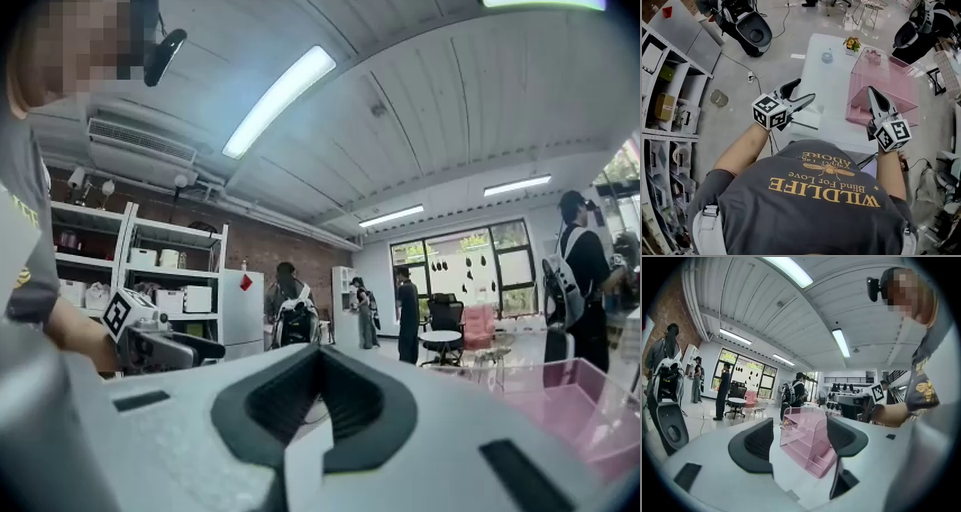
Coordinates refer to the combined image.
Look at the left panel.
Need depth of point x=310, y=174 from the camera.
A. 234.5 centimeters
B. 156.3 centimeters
A. 234.5 centimeters
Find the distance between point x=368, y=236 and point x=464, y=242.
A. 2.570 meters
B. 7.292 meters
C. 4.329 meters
A. 2.570 meters
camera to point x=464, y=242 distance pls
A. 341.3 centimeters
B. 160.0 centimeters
A. 341.3 centimeters
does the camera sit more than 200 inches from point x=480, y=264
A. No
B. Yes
A. No
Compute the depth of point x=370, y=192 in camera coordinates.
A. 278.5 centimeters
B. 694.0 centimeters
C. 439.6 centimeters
A. 278.5 centimeters
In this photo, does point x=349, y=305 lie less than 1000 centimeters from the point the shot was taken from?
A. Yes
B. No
A. Yes
